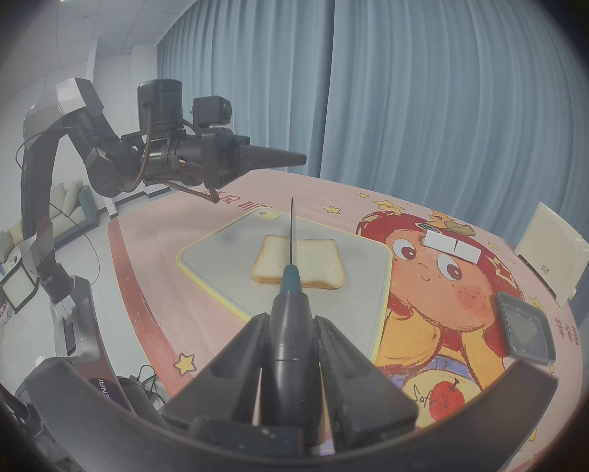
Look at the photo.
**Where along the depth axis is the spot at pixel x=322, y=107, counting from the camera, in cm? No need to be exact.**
Roughly 82cm.

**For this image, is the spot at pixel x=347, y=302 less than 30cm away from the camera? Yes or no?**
Yes.

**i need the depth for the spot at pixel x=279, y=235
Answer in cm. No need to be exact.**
Roughly 25cm.

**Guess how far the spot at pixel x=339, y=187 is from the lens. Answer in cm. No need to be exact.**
Roughly 49cm.

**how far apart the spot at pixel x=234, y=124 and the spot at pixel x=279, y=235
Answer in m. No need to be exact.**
Roughly 1.47m.

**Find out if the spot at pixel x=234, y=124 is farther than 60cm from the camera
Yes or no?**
Yes.

